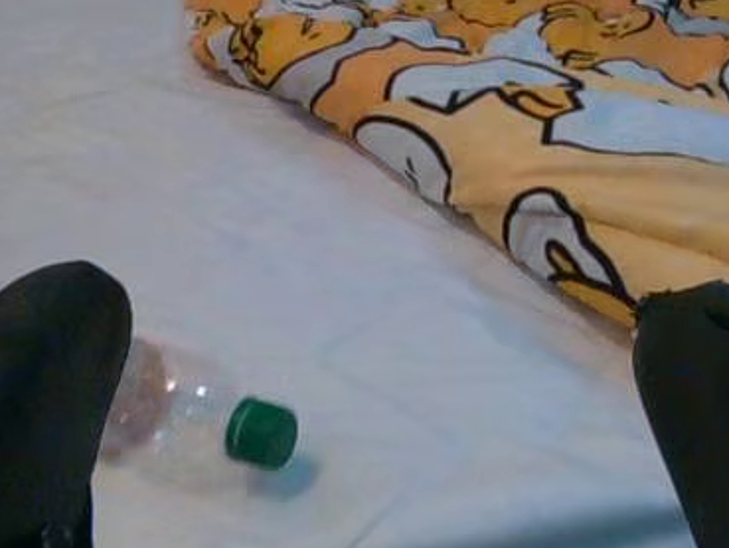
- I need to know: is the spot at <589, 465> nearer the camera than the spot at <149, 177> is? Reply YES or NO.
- YES
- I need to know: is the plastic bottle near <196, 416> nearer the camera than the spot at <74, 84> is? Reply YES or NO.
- YES
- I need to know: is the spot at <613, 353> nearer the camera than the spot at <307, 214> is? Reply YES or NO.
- YES
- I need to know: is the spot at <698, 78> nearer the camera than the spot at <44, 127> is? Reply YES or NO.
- YES
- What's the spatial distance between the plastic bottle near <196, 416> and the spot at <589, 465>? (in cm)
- 19.2 centimeters
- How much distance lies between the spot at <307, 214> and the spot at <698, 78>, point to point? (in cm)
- 33.5 centimeters
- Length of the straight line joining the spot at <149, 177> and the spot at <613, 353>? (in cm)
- 39.6 centimeters
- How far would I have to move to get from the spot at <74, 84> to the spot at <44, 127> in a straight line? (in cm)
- 11.1 centimeters
